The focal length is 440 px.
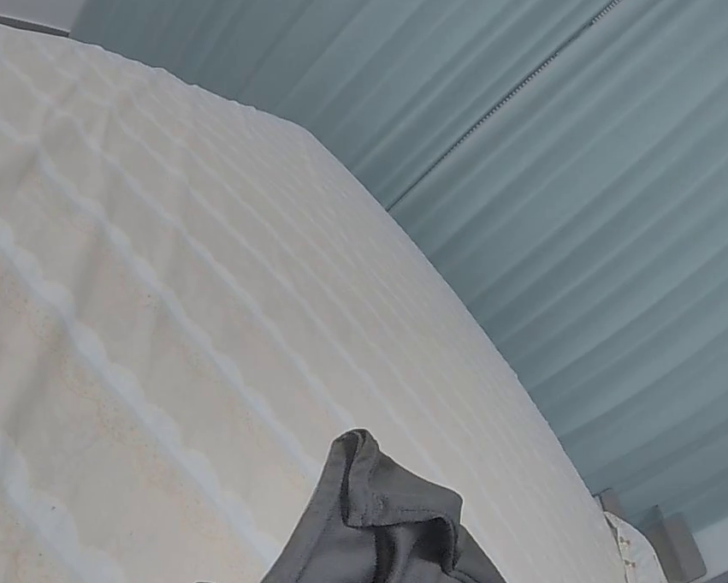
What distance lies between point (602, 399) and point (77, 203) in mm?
1716

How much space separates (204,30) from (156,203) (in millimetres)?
1672

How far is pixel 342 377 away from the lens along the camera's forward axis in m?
0.370

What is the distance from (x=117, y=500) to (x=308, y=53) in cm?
171.0

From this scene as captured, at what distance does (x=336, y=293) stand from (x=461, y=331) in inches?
21.48

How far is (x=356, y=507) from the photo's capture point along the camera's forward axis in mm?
245

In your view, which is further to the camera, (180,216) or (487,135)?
(487,135)

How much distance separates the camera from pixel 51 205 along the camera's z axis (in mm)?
232

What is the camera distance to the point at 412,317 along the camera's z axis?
0.704m

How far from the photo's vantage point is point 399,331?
0.594 meters

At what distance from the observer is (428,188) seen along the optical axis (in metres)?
1.579

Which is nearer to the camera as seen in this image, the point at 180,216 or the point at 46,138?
the point at 46,138

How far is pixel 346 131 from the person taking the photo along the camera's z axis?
1603mm

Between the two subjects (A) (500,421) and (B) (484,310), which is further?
(B) (484,310)

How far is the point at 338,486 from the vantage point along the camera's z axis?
0.256m

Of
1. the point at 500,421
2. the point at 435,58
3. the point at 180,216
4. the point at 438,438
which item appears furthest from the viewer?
the point at 435,58

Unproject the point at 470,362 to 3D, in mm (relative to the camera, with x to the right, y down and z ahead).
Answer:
(198, 123, 851)

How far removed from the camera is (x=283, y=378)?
29.8 centimetres

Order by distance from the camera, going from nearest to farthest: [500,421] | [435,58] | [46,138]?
[46,138] → [500,421] → [435,58]

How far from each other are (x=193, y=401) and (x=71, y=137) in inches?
9.89

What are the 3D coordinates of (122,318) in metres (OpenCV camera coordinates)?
(-0.126, 0.009, 0.215)

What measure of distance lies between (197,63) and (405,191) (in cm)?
93.5

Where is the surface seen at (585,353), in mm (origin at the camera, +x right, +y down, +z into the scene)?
(768, 171, 1553)
